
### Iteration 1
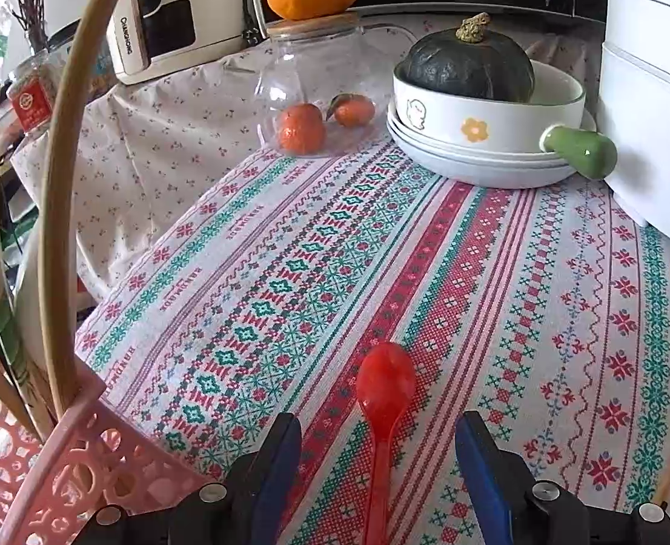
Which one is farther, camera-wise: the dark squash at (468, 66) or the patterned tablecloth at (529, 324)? Of the pair the dark squash at (468, 66) and the patterned tablecloth at (529, 324), the one farther out is the dark squash.
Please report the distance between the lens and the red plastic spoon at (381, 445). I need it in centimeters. The red plastic spoon at (381, 445) has a depth from the camera of 14.1 cm.
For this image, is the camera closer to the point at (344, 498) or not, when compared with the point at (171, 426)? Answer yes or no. Yes.
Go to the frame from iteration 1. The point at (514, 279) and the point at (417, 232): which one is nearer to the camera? Between the point at (514, 279) and the point at (417, 232), the lens is nearest to the point at (514, 279).
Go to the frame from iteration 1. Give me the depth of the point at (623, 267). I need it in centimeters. The scene depth at the point at (623, 267) is 18.2 cm.

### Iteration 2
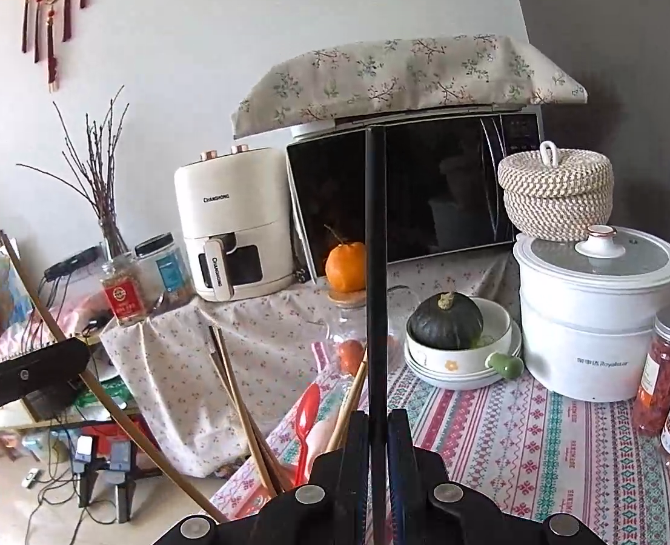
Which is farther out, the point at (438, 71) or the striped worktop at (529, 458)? Between the point at (438, 71) and the striped worktop at (529, 458), the one lying at greater depth is the point at (438, 71).
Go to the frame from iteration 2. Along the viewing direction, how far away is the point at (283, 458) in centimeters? The point at (283, 458) is at a depth of 42.1 cm.
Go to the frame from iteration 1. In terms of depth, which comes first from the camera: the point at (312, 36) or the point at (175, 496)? Of the point at (312, 36) and the point at (175, 496), the lower depth value goes to the point at (175, 496).
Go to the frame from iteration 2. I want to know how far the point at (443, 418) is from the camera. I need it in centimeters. Judging by eye, the point at (443, 418) is 42.6 cm from the camera.
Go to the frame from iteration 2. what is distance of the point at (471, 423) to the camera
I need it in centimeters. In camera coordinates, the point at (471, 423) has a depth of 40.4 cm.
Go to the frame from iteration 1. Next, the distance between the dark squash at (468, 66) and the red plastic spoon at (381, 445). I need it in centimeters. The straight-line distance between the dark squash at (468, 66) and the red plastic spoon at (381, 445) is 23.4 cm.
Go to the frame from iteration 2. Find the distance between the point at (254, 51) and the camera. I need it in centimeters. The z-distance from the camera to the point at (254, 51) is 81.4 cm.
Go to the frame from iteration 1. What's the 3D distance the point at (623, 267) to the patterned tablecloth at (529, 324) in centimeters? Measured in 3D, the distance from the point at (623, 267) to the patterned tablecloth at (529, 324) is 8.7 cm.
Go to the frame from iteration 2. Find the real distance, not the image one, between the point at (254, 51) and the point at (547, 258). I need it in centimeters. Measured point to point, the point at (254, 51) and the point at (547, 258) are 82.8 cm apart.
